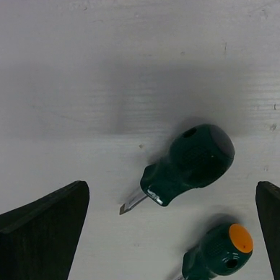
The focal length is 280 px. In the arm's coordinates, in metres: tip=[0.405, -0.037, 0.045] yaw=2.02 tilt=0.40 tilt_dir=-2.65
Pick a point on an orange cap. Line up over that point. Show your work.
Orange cap: pixel (241, 238)
Going straight down, the gripper lands at: (172, 175)
Gap right in the picture: about 0.045 m
Gap up in the picture: about -0.056 m
Picture right, in the arm's axes = (cos(yaw), sin(yaw)) = (cos(2.02), sin(2.02)) = (-0.434, 0.901)
Picture up, in the arm's axes = (-sin(yaw), cos(yaw)) = (-0.901, -0.434)
Move = gap right * picture right + gap up * picture up = 0.045 * (-0.434, 0.901) + (-0.056) * (-0.901, -0.434) = (0.031, 0.065) m
Goal = tip + move = (0.405, -0.037) + (0.031, 0.065) = (0.436, 0.028) m
Distance to move = sqrt(0.031^2 + 0.065^2) = 0.072 m
Lined up to begin with (within 0.02 m)? 0.072 >= 0.02, so no
